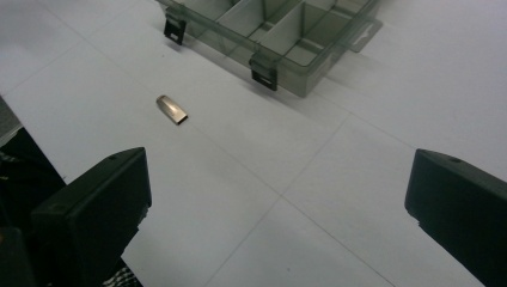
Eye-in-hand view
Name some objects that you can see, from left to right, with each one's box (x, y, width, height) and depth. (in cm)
1. metal usb flash drive: [157, 96, 31, 28], 24.6 cm
2. clear plastic compartment box: [158, 0, 223, 97], 25.3 cm

